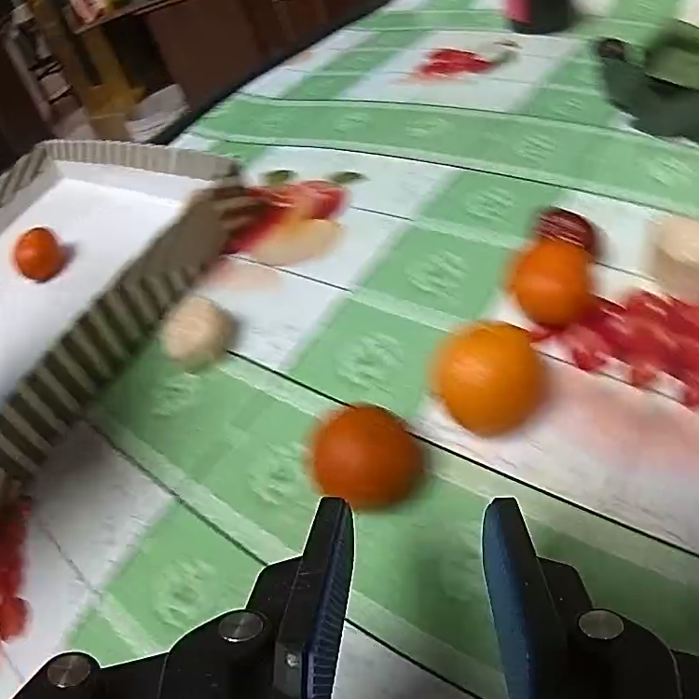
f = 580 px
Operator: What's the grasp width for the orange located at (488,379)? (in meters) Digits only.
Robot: 0.031
